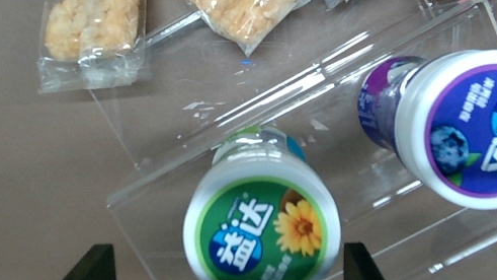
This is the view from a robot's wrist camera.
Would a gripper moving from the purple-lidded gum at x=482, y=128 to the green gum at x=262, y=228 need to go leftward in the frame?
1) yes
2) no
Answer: 1) yes
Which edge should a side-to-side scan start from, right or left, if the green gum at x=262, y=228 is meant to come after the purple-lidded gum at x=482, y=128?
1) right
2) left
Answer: 1) right
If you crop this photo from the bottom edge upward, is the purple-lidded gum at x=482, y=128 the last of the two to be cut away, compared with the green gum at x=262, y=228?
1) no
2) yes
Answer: 2) yes
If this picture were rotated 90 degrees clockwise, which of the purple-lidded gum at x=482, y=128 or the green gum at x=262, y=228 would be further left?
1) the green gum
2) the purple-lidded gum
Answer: 1) the green gum
